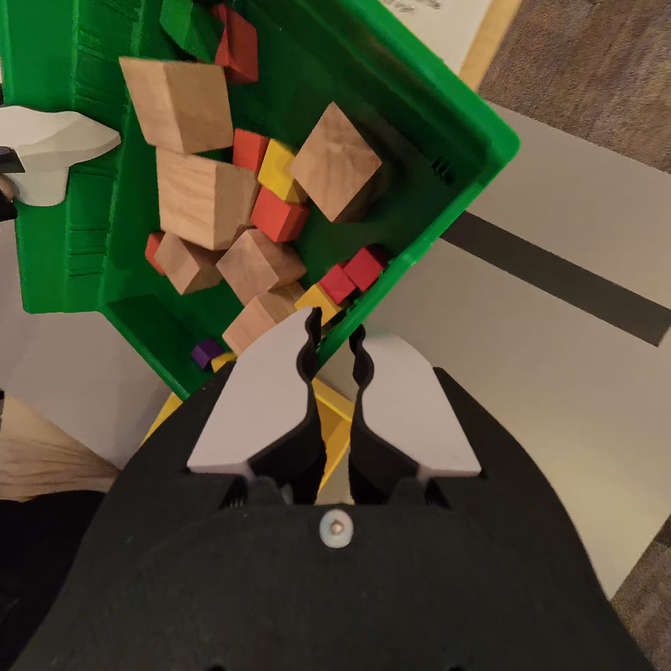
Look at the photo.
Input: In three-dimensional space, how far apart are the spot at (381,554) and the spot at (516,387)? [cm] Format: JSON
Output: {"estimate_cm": 41.6}
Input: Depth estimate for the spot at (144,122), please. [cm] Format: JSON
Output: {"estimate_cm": 16.2}
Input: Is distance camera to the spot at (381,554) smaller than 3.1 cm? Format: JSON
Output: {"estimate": false}
